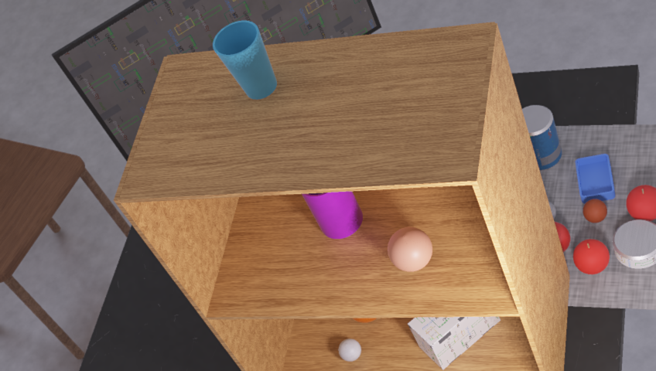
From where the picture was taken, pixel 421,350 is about two hundred one centimetres away.
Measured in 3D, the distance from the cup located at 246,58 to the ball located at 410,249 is thirty-eight centimetres.
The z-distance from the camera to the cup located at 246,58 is one hundred fifty-five centimetres.
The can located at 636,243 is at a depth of one hundred ninety-eight centimetres.
